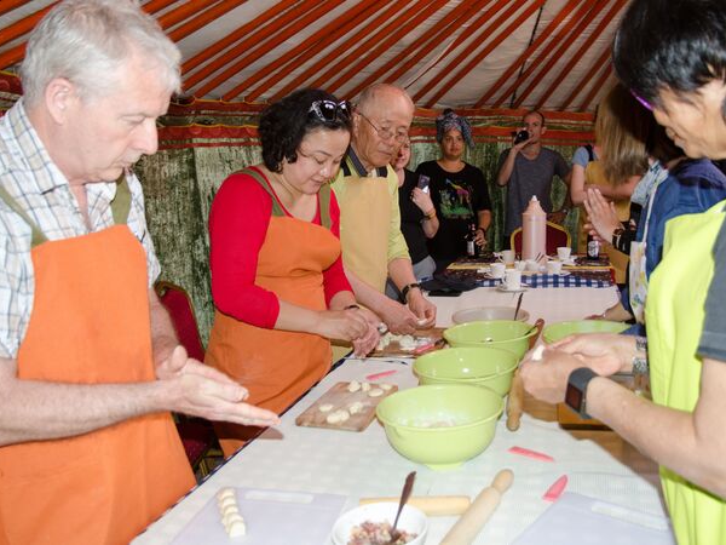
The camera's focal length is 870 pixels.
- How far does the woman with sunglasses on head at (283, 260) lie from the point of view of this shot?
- Approximately 252.4 cm.
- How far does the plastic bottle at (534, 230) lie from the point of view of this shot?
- Approximately 397.2 cm.
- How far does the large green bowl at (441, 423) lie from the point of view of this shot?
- Approximately 185.7 cm.
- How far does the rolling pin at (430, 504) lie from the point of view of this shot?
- Approximately 162.8 cm.
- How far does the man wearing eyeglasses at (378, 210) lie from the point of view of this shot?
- Approximately 306.3 cm.
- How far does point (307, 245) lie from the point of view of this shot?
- Approximately 255.2 cm.
